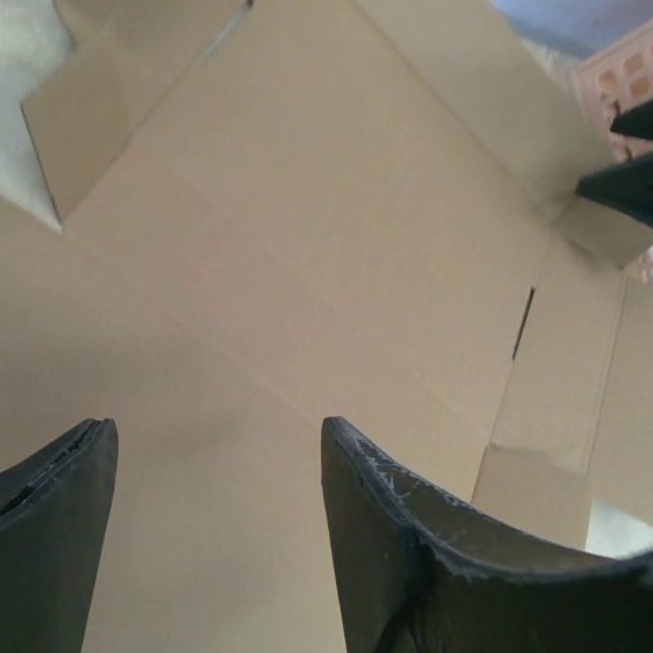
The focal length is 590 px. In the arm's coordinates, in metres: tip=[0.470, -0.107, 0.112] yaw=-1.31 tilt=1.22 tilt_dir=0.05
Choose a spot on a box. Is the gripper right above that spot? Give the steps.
Box: pixel (312, 265)
Going straight down, the gripper lands at: (106, 466)
Gap right in the picture: about 0.099 m
Gap up in the picture: about 0.107 m
Picture right, in the arm's axes = (cos(yaw), sin(yaw)) = (cos(-1.31), sin(-1.31)) = (0.258, -0.966)
Picture up, in the arm's axes = (-sin(yaw), cos(yaw)) = (0.966, 0.258)
Move = gap right * picture right + gap up * picture up = 0.099 * (0.258, -0.966) + 0.107 * (0.966, 0.258) = (0.129, -0.068) m
New position = tip + move = (0.470, -0.107) + (0.129, -0.068) = (0.599, -0.175) m
Distance to move = sqrt(0.129^2 + (-0.068)^2) = 0.146 m
Lined up (within 0.02 m)? 0.146 >= 0.02, so no
